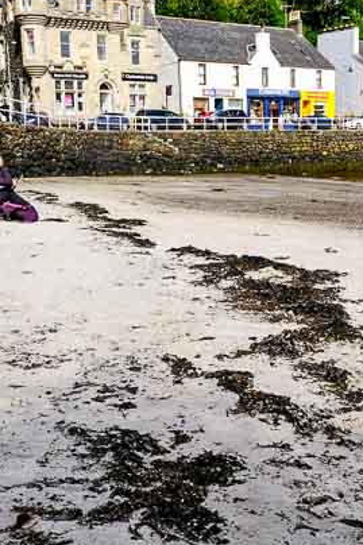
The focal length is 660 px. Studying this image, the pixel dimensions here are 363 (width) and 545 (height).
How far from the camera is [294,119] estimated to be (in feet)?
132

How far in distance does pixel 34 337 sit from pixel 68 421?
1436 millimetres

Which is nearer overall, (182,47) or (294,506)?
(294,506)

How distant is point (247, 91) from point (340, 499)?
5173 centimetres

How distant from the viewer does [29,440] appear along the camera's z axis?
3.36 meters

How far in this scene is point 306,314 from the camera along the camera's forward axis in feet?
18.5

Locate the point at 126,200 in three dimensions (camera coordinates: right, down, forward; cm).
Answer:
(-129, -173, 1583)

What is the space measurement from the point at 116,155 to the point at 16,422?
2596cm

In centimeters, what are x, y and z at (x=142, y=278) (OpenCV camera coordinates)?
(-39, 6, 683)

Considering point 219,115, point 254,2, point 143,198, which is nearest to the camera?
point 143,198

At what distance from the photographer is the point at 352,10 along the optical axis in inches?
2773

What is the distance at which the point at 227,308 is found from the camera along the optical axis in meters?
5.83

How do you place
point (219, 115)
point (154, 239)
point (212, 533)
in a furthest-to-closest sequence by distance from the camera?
point (219, 115)
point (154, 239)
point (212, 533)

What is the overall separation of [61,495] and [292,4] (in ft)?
253

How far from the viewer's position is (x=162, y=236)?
9768 millimetres

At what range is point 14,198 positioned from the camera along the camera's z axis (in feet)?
33.6

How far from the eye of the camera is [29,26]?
45.6 metres

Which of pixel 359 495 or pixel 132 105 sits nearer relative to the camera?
pixel 359 495

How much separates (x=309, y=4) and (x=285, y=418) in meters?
75.5

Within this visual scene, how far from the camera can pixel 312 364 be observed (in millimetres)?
4444

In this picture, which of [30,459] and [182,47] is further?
[182,47]

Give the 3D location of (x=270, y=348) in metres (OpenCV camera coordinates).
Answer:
(0.66, 0.56, 4.76)

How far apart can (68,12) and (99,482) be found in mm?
48356
